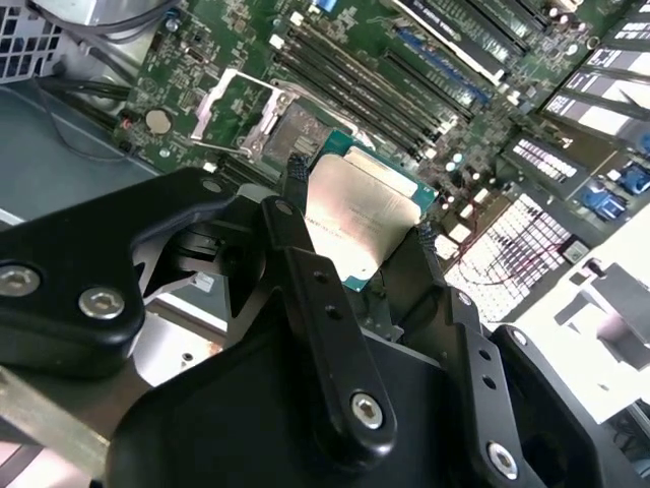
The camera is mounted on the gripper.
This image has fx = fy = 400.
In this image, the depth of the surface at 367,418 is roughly 6.2 centimetres.
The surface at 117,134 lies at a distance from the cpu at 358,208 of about 28.5 centimetres.
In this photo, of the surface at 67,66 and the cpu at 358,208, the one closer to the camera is the cpu at 358,208.
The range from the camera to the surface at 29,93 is 32.3 centimetres.
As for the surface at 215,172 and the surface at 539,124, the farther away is the surface at 215,172.
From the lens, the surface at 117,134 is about 34.2 centimetres away.
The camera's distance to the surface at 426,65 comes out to 31.6 centimetres.
